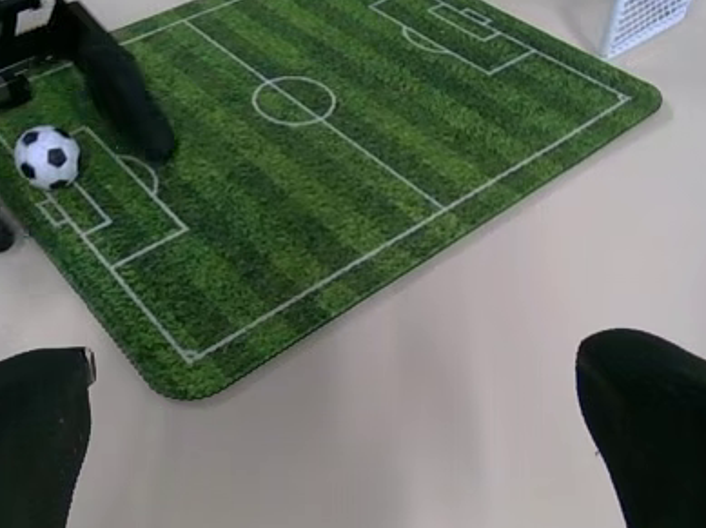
Comparing the point at 645,274 and the point at 614,20, the more distant object is the point at 614,20.
Comparing the point at 603,394 and the point at 334,345, the more distant object is the point at 334,345.
Comparing the point at 176,518 and the point at 596,97, the more distant object is the point at 596,97.
